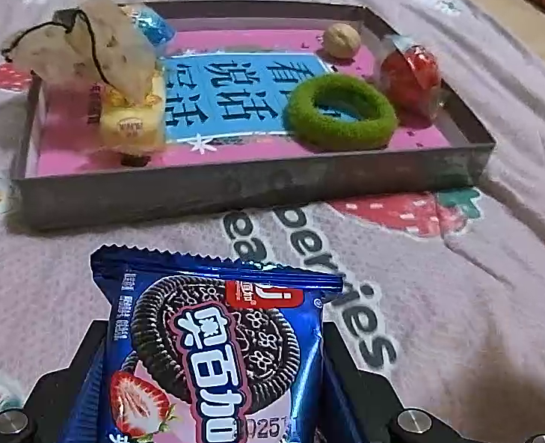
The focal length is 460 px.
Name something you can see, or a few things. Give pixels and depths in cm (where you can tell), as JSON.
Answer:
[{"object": "red sweet", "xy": [409, 75], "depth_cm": 31.9}, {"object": "grey tray", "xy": [256, 191], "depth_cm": 25.9}, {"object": "mesh pouch", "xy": [95, 49]}, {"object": "yellow snack", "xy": [136, 127], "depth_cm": 25.4}, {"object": "blue cookie packet", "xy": [211, 367], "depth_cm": 9.8}, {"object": "green hair ring", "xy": [342, 114]}]

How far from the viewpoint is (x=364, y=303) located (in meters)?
0.22

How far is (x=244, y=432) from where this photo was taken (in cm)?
8.9

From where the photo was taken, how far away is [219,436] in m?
0.09

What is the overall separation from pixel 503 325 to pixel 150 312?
0.19 m

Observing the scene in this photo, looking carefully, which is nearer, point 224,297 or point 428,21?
point 224,297

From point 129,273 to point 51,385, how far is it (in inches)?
1.55

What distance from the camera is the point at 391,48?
1.084 feet

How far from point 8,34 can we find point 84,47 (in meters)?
0.19

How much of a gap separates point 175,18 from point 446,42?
29.7cm

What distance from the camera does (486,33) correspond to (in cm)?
52.6

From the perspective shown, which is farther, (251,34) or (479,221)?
(251,34)

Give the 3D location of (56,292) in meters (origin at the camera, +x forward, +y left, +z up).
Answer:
(0.201, 0.102, -0.034)

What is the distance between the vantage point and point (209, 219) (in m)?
0.26

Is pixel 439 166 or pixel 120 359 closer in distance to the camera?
pixel 120 359

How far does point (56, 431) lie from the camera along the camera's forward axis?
7.0 cm

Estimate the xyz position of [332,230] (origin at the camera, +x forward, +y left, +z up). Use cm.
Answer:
(26.0, -3.4, -0.5)

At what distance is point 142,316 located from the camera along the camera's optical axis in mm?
106
